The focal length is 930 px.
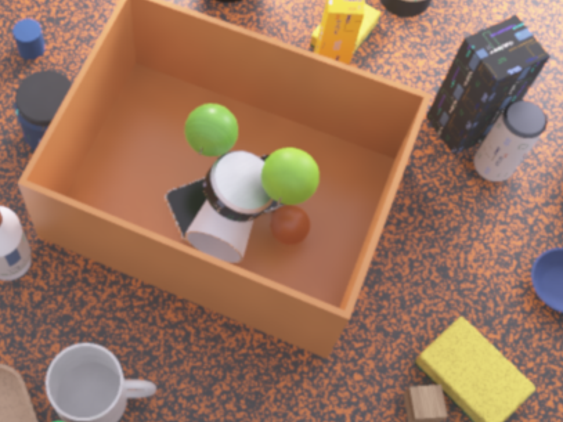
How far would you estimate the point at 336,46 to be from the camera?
1205mm

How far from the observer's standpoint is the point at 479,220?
1265 mm

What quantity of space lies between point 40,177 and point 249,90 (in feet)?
1.06

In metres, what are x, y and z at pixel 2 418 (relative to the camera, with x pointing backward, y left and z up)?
(-1.098, 0.334, -0.250)

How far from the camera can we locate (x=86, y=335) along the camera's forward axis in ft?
3.78

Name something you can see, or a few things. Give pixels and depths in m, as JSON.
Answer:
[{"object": "mug", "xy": [90, 388], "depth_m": 1.122}, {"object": "can", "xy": [511, 140], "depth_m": 1.184}, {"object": "ball", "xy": [289, 224], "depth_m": 1.179}, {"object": "sponge", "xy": [475, 375], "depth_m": 1.147}]

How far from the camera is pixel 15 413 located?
110.2 centimetres

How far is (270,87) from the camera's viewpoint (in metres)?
1.24

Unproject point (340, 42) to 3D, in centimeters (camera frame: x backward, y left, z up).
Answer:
(-119.6, -7.5, 21.5)

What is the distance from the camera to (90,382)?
1.12 meters

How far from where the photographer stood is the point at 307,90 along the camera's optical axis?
1210 mm

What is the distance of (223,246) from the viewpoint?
47.45 inches
